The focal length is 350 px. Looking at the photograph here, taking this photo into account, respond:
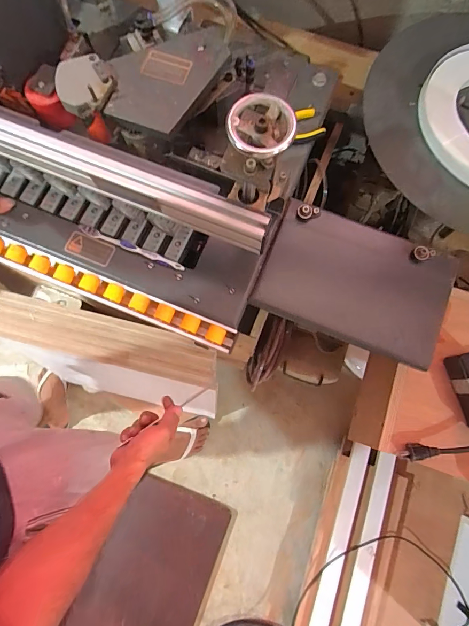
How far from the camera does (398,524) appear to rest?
3.612 feet

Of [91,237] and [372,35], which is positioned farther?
[372,35]

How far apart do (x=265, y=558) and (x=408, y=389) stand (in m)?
0.851

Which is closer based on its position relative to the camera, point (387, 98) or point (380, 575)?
point (387, 98)

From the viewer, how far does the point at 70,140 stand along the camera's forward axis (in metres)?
0.476

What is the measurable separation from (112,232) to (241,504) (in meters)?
1.004

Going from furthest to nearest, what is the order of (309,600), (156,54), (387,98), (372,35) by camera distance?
(309,600) → (372,35) → (387,98) → (156,54)

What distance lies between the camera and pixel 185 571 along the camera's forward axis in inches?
43.57

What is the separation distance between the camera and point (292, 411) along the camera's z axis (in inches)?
47.55

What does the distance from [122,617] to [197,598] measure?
23.5 centimetres

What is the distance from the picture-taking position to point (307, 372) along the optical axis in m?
0.990

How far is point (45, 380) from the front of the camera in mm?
1168

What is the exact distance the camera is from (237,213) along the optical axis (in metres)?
0.447

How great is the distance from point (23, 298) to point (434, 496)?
132.8cm

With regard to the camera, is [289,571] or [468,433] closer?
[468,433]

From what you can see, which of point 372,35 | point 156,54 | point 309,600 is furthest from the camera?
point 309,600

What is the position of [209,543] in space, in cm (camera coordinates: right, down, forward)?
(-8.2, 74.3, 112.8)

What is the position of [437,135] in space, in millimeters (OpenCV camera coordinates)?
(365, -319, 633)

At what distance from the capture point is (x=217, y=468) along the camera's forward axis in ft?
3.936

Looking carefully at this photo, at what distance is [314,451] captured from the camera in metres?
1.171

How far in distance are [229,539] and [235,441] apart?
12.21 inches

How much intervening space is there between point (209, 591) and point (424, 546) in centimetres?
69.7

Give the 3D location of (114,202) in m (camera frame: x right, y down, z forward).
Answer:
(-0.180, -0.166, 0.529)
